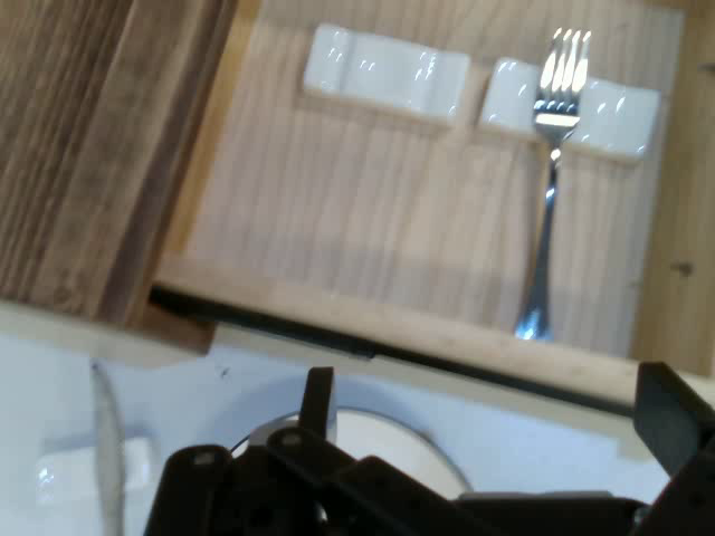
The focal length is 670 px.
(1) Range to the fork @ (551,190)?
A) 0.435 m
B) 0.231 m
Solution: A)
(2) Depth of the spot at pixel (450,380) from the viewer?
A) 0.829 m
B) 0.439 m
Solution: B)
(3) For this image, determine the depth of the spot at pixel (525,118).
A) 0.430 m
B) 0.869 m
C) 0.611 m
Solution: A)
